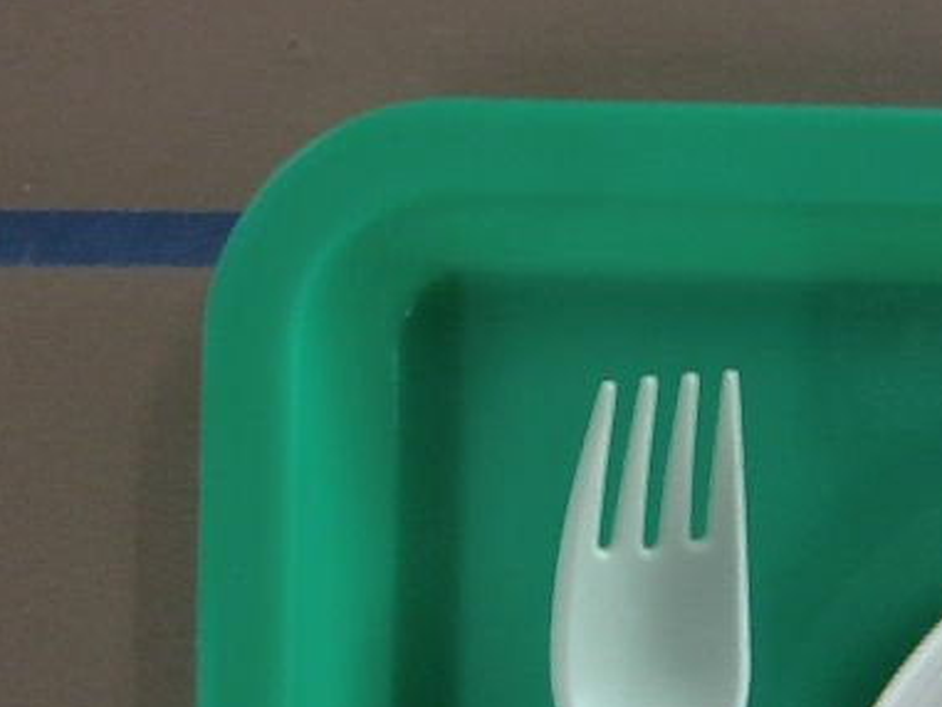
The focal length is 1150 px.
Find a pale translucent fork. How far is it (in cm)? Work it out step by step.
Position in the image: (646, 614)
Endpoints: (552, 635), (747, 635)
Size in the image = 747 − 552 = 195 px
Real size ≈ 2.7 cm
Distance from the camera = focal length × real size ÷ size in the image = 1150 × 2.7 ÷ 195 = 15.9 cm
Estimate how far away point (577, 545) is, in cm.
16.5
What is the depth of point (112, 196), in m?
0.196
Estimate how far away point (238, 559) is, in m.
0.164
